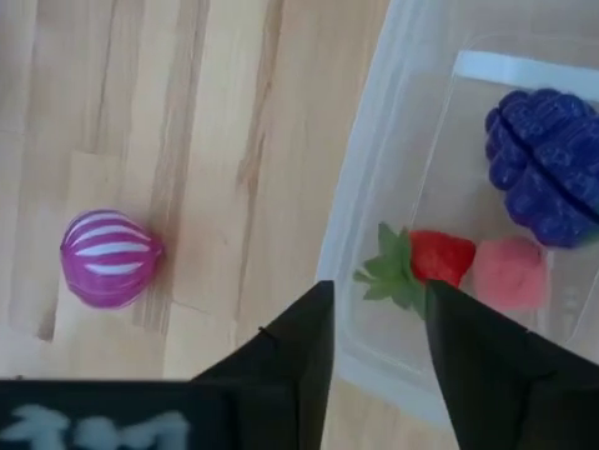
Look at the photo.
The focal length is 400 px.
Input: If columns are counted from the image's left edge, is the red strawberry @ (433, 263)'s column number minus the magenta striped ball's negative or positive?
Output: positive
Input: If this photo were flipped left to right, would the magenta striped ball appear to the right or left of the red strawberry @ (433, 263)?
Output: right
